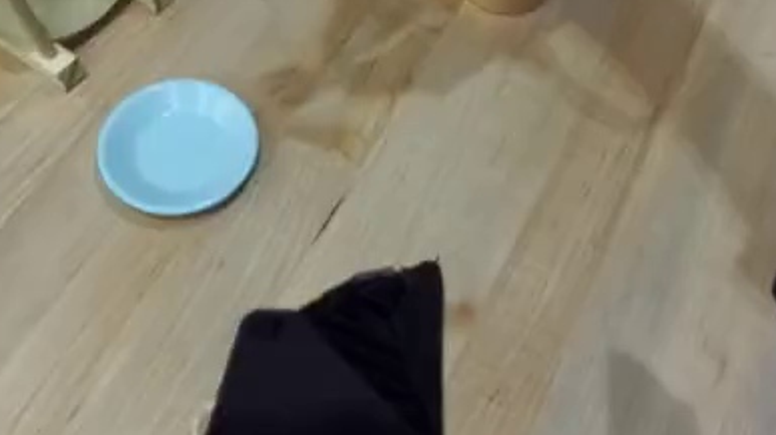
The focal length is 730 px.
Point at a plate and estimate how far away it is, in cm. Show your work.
Position in the image: (181, 133)
Endpoints: (99, 147), (257, 147)
Span in the image = 257 - 99 = 158 px
Physical span ~ 7.7 cm
Depth = focal length * physical span / span in the image = 730 * 7.7 / 158 = 35.6 cm
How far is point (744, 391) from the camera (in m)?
0.355
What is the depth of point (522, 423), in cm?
33.9
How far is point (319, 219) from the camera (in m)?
0.371
